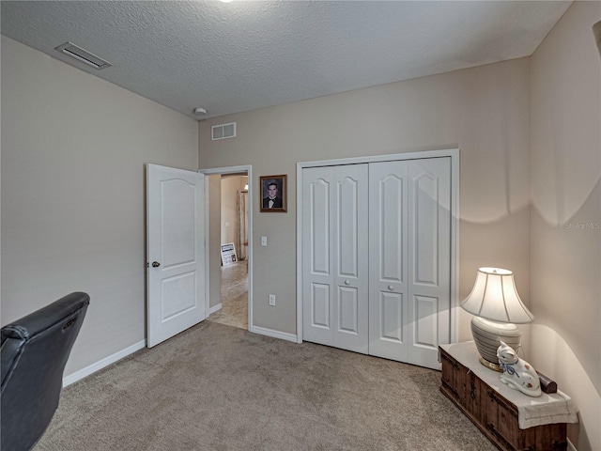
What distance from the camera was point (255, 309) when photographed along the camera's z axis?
10.5 feet

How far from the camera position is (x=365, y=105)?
8.68ft

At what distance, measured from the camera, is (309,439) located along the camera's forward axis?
167cm

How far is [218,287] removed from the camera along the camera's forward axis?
3.97 m

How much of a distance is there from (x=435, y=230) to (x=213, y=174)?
2783 millimetres

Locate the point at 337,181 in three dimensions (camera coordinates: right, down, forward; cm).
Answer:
(39, -46, 276)

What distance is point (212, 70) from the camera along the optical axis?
2340 mm

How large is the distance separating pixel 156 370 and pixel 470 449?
251 cm

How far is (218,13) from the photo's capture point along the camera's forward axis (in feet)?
5.52

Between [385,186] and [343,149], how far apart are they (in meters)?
0.59

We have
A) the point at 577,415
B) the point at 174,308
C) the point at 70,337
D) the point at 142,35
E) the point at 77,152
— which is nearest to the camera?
the point at 70,337

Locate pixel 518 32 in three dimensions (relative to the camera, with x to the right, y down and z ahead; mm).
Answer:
(1555, -1374, 1858)

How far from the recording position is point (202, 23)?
177cm

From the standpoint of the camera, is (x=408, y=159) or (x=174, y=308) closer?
(x=408, y=159)

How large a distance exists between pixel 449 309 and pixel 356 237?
1055 mm

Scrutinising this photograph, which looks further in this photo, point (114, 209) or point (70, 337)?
point (114, 209)

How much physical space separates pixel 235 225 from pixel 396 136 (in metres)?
6.48

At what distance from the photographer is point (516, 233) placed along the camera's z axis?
2164 mm

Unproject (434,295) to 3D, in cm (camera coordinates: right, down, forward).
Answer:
(123, 64, 240)

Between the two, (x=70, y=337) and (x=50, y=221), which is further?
(x=50, y=221)

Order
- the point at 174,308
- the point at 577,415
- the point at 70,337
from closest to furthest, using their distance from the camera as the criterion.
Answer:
the point at 70,337
the point at 577,415
the point at 174,308

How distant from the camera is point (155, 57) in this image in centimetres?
214

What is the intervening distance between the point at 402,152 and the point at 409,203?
1.62 ft
